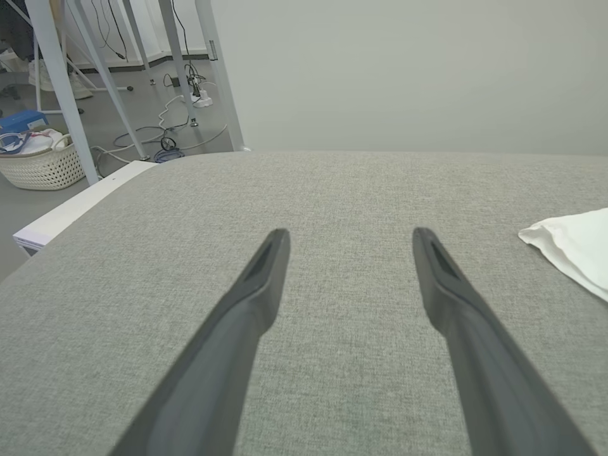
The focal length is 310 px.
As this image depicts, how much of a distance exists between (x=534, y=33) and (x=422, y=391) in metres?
0.569

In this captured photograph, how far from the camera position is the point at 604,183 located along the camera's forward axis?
0.266 metres

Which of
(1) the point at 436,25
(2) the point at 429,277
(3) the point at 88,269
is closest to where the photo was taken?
(2) the point at 429,277

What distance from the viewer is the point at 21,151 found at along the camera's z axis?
1.144 metres

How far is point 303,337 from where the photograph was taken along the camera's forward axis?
0.186m

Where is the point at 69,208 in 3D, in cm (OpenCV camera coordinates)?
(-51.8, -4.5, 72.5)

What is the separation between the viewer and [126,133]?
1563mm

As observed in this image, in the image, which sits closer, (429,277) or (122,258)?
(429,277)

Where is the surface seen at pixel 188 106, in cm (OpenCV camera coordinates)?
(-56.6, -60.2, 155.2)

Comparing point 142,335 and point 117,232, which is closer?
point 142,335

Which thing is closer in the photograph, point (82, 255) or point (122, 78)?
point (82, 255)

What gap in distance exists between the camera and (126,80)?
7.841 feet

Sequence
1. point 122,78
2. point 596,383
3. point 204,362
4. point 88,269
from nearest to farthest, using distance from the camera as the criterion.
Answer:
1. point 204,362
2. point 596,383
3. point 88,269
4. point 122,78

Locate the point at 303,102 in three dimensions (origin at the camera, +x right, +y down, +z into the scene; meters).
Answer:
(-0.002, -0.247, 0.602)

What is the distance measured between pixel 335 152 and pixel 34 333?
0.328 m

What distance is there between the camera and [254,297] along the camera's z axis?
7.8 centimetres

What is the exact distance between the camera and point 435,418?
0.144m

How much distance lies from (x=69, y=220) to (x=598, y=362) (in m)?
0.850

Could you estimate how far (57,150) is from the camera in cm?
110.1

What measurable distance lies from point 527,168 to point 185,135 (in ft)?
4.813

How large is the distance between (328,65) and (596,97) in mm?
475

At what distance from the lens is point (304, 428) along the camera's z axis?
0.496 ft

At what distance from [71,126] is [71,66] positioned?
1.596 m
